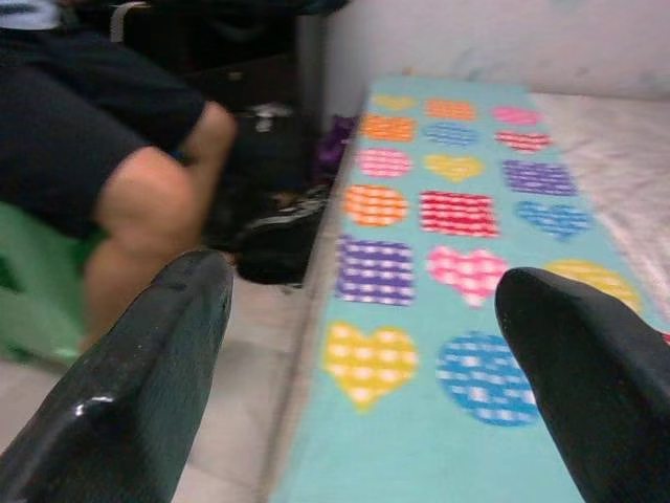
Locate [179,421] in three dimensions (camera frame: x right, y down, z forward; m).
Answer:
(-0.026, 0.028, 0.071)

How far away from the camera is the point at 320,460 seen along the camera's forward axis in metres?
0.423

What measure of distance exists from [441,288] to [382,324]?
0.376ft

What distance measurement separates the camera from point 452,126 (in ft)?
3.549

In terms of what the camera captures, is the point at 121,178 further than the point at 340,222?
No

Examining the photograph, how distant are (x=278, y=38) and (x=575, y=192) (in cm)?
73.7

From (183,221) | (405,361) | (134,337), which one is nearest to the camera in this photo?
(134,337)

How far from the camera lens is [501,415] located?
0.463 m

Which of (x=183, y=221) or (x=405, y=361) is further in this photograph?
(x=183, y=221)

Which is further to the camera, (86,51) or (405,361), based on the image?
(86,51)

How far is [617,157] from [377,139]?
21.74 inches

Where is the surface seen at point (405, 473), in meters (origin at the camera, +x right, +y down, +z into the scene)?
(0.064, 0.213, 0.414)

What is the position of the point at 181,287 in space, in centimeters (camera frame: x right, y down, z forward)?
(-2.8, 0.7, 7.7)

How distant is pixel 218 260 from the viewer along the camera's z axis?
94 mm

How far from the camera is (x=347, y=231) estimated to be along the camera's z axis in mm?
724

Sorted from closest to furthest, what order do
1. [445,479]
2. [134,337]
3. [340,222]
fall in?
[134,337] < [445,479] < [340,222]

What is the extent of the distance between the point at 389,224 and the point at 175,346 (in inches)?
27.12

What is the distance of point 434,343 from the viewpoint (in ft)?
1.780

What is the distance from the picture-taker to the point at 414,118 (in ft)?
3.629

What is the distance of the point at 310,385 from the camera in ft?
1.604

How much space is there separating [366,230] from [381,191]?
5.14 inches

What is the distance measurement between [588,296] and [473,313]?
529 mm

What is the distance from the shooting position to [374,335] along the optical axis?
549 millimetres
